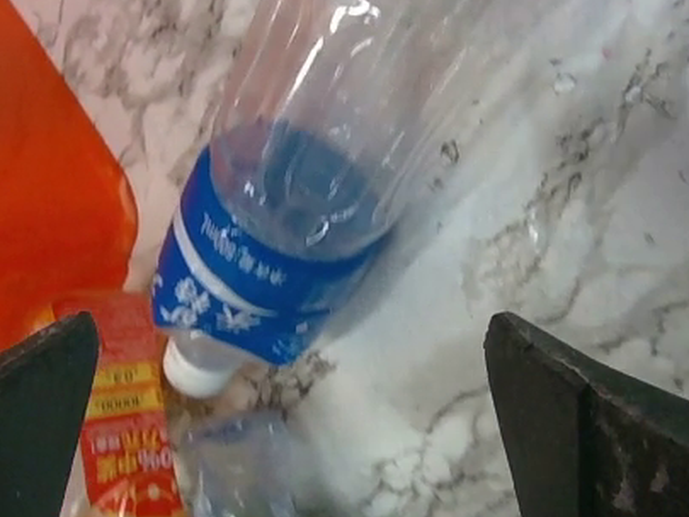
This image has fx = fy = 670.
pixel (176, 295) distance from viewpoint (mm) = 222
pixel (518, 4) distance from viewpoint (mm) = 185
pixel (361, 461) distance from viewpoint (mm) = 273
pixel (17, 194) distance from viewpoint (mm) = 298
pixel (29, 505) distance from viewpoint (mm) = 114
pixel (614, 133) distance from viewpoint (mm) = 177
